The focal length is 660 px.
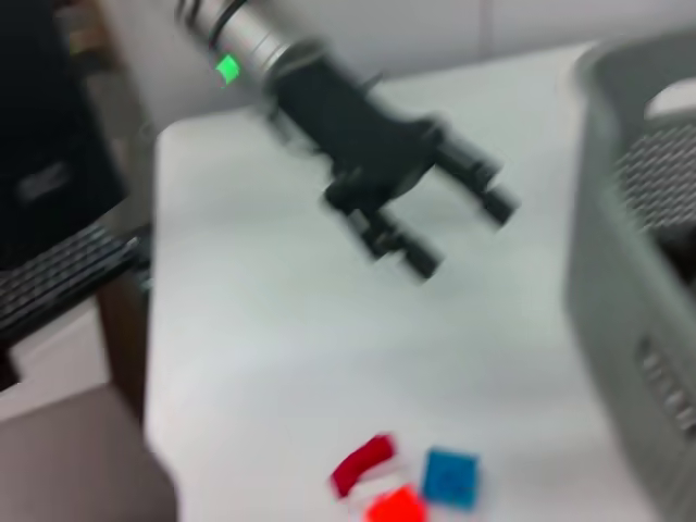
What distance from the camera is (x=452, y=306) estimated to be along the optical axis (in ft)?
1.641

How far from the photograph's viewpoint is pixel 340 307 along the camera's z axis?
51.4 cm

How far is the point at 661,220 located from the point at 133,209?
153.3cm

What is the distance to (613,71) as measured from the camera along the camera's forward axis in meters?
0.387

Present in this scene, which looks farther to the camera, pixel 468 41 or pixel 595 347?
pixel 468 41

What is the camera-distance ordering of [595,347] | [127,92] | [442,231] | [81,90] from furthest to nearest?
[127,92], [81,90], [442,231], [595,347]

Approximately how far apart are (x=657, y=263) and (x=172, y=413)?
32.9 centimetres

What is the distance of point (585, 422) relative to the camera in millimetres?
422

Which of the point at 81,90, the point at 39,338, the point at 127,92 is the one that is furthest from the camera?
the point at 127,92

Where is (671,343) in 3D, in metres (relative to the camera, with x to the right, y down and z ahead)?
(0.147, 0.037, 0.308)

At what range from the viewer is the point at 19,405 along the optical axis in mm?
730

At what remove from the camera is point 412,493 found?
0.391 metres

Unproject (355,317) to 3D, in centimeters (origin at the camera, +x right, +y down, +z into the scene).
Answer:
(0.0, 4.1, 50.5)

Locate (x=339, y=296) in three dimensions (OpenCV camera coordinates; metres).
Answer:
(-0.012, 0.026, 0.521)

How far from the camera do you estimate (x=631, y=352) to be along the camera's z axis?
14.10 inches

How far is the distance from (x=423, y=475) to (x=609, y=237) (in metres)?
0.179

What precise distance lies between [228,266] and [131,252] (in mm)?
344

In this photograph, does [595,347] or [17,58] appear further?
[17,58]

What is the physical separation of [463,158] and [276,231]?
0.220 meters

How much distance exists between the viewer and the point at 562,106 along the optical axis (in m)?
0.659

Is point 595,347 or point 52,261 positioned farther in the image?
point 52,261

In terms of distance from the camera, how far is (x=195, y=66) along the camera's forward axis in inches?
28.61

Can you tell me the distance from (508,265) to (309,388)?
185 millimetres
